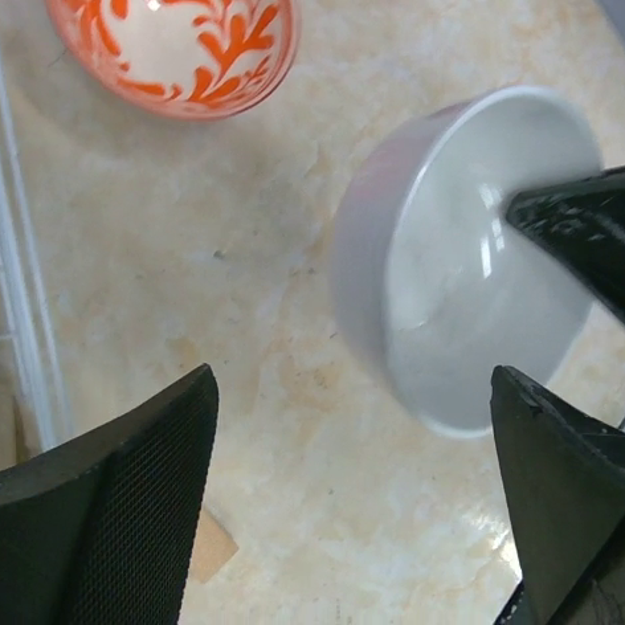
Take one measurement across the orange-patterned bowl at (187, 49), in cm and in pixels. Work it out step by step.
True size ~ 10.1 cm
Opposite edges: (73, 54), (294, 54)
Size in pixels = 294 - 73 = 221 px
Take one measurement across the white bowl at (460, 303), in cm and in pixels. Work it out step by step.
True size ~ 10.1 cm
Opposite edges: (454, 436), (471, 101)
Size in pixels = sqrt((471 - 454)**2 + (436 - 101)**2) = 335 px
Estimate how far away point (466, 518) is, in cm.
38.3
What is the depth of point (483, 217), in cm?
22.3
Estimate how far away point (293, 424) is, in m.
0.34
